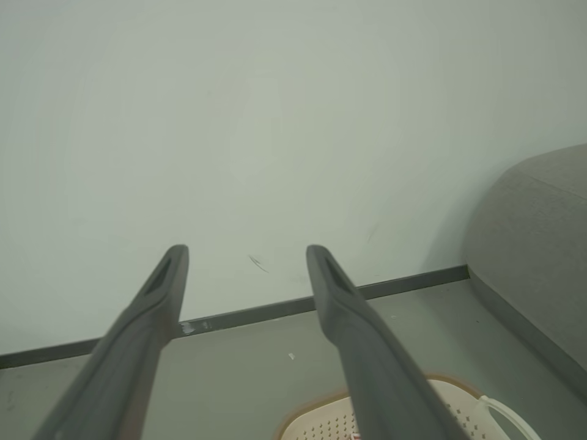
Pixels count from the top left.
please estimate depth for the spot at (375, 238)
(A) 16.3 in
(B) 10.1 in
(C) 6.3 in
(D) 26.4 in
D
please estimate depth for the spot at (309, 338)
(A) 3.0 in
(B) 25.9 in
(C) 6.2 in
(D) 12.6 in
B
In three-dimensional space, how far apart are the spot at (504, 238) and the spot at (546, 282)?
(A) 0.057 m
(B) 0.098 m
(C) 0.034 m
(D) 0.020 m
B
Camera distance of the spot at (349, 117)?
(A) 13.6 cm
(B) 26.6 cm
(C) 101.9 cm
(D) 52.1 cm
D
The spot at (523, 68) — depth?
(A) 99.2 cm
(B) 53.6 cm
B
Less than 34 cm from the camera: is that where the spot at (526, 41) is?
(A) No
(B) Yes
A
